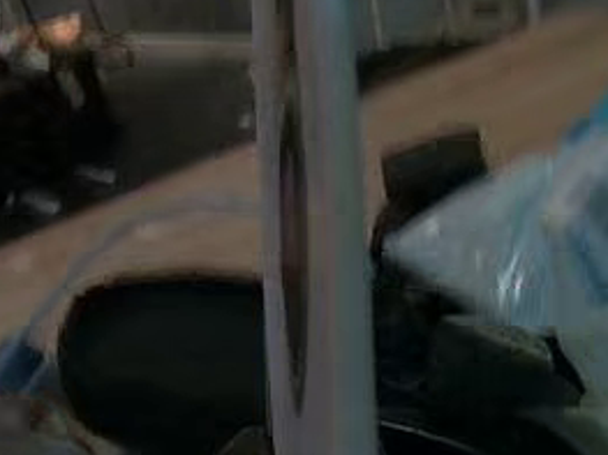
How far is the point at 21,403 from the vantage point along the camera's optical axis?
28.6cm

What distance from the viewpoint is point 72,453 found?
0.928 feet

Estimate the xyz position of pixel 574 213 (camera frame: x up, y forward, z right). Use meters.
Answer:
(0.003, 0.263, 0.072)

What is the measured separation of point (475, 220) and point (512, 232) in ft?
0.052

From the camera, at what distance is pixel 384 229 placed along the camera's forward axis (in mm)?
325

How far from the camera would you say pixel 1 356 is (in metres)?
0.422

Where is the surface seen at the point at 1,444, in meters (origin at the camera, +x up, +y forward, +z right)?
(-0.070, 0.294, -0.098)

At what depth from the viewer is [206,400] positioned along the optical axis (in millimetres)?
282

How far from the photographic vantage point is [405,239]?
302 millimetres

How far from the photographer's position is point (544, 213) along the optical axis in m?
0.269

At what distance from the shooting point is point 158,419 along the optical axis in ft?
0.941
